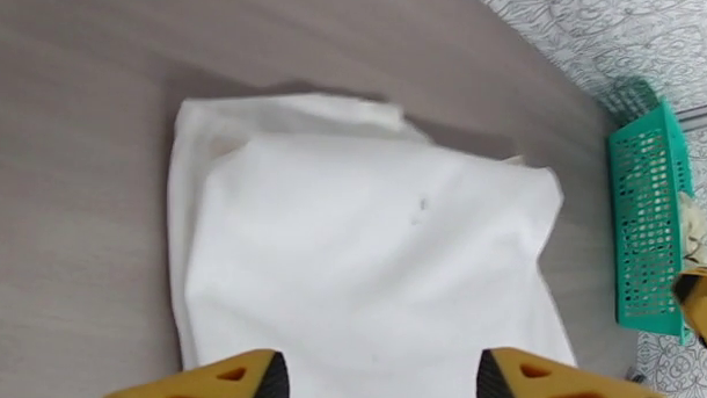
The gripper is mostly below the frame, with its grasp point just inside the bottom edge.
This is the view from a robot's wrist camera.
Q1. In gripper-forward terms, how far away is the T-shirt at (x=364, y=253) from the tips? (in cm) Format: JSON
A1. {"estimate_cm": 12.9}

